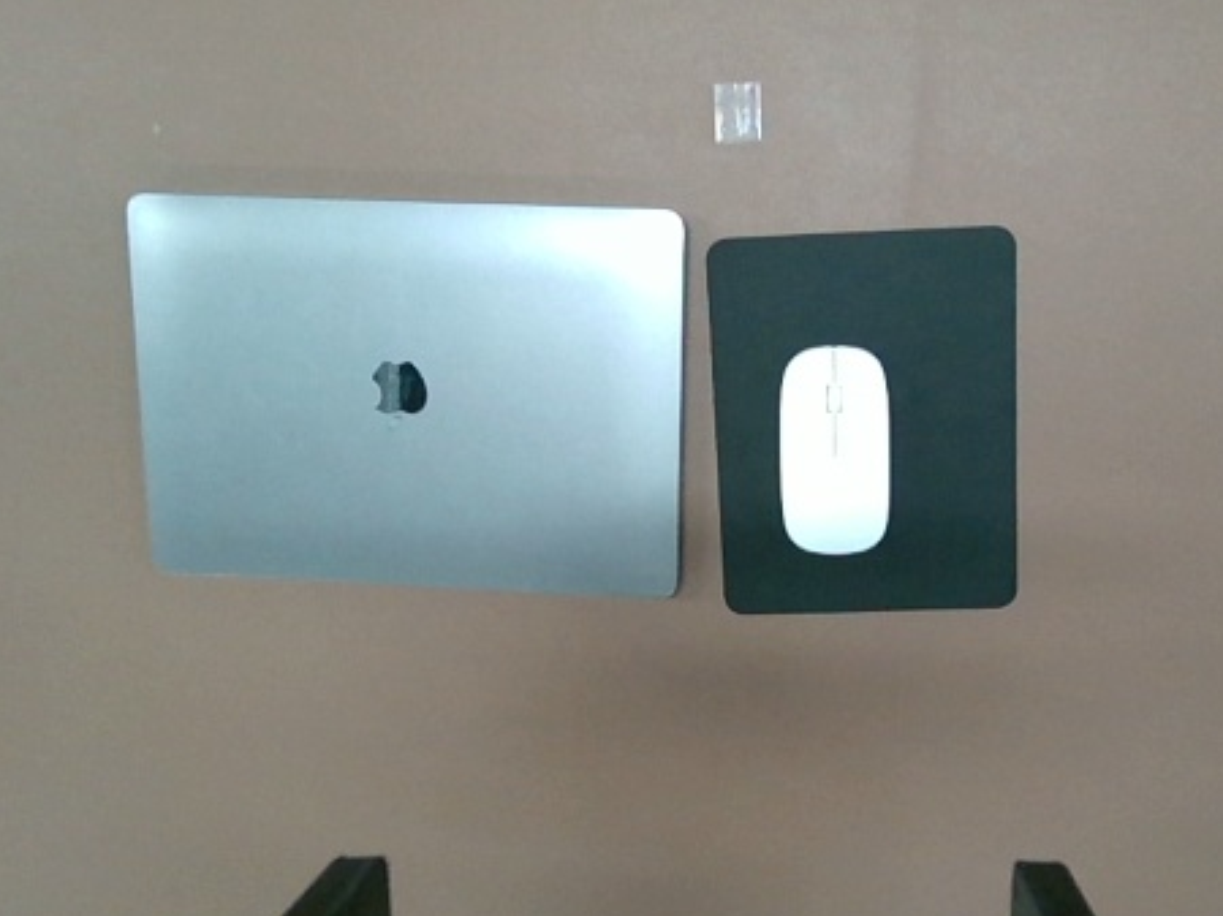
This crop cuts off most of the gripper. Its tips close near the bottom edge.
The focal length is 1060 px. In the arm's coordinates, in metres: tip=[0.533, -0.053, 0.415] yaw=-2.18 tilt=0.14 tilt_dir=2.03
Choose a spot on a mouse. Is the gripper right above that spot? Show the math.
Mouse: at (835, 477)
Going straight down, the gripper lands at: (802, 441)
Offset right in the image ≈ 0.018 m
Offset up in the image ≈ -0.020 m
Image right, in the arm's axes = (cos(yaw), sin(yaw)) = (cos(-2.18), sin(-2.18)) = (-0.572, -0.820)
Image up, in the arm's axes = (-sin(yaw), cos(yaw)) = (0.820, -0.572)
Move = offset right × image right + offset up × image up = 0.018 × (-0.572, -0.820) + (-0.020) × (0.820, -0.572) = (-0.027, -0.003) m
Goal = tip + move = (0.533, -0.053) + (-0.027, -0.003) = (0.506, -0.056) m
Length of the move = √((-0.027)² + (-0.003)²) = 0.027 m
Lined up (within 0.02 m)? 0.027 ≥ 0.02, so no
